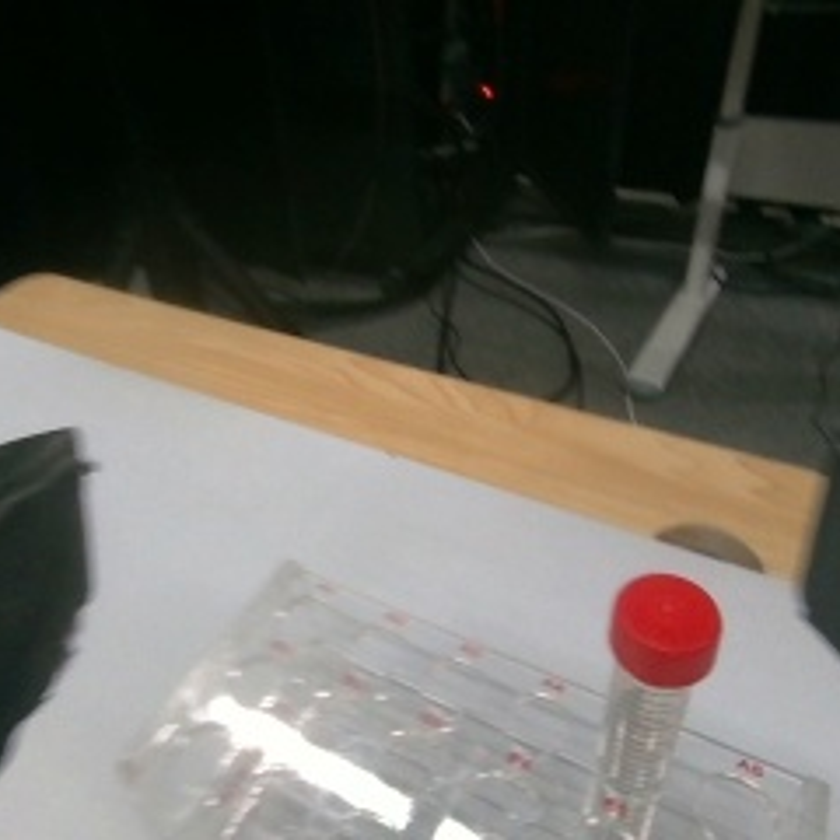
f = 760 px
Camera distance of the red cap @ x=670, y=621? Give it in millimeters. 149 millimeters
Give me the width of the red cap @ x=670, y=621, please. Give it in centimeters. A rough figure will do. 2 centimeters
